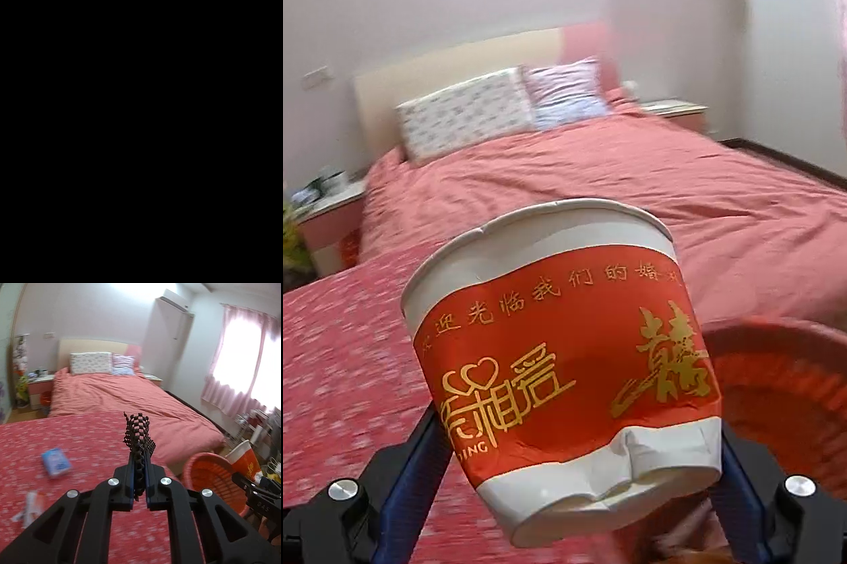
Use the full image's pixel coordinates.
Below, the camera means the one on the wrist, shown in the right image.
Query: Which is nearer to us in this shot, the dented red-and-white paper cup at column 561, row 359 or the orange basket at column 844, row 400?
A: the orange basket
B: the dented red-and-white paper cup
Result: B
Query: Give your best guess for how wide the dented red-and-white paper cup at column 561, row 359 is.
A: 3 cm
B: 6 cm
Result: B
